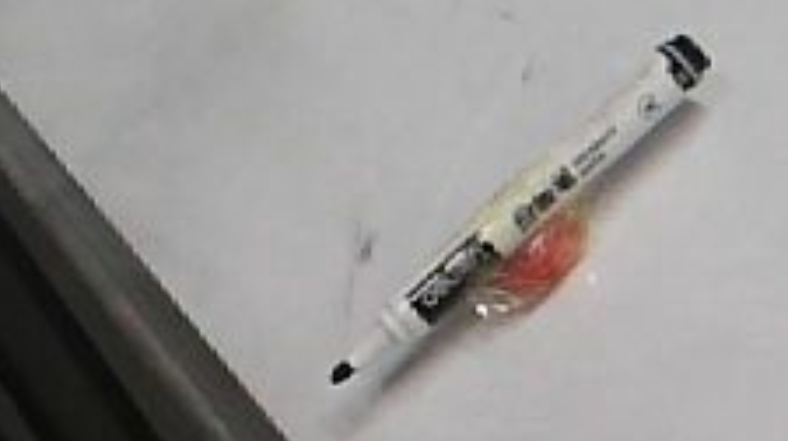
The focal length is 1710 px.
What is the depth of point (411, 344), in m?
0.490
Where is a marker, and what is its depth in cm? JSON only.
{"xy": [653, 96], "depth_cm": 47.3}
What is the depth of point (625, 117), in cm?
47.4
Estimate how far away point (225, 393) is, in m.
0.523
